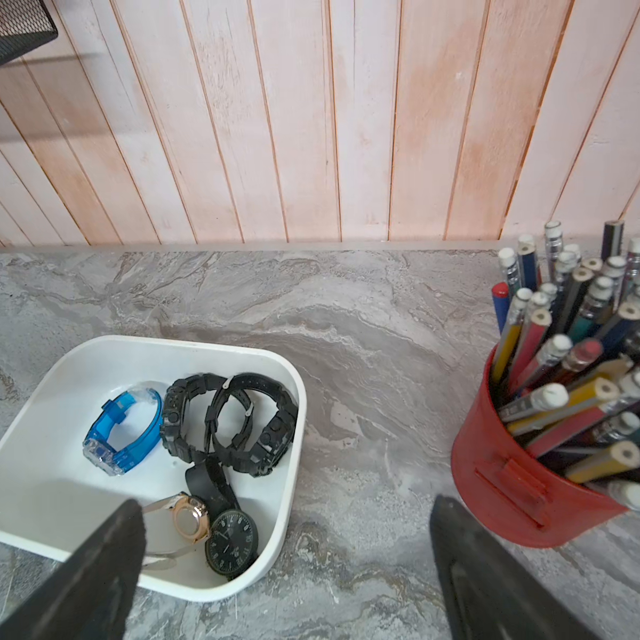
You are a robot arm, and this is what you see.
[request] Robot, how far are your fingertips from the blue translucent watch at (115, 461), in millimetres? No need to be exact. Leave out the unit.
[reply] 271
[request] Robot, how far are your fingertips from the red pen holder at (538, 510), in millimetres? No need to be exact. Leave out the unit.
[reply] 178
[request] Robot, how far are your fingertips from the white storage box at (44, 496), in millimetres? No need to be exact. Leave out the unit.
[reply] 309
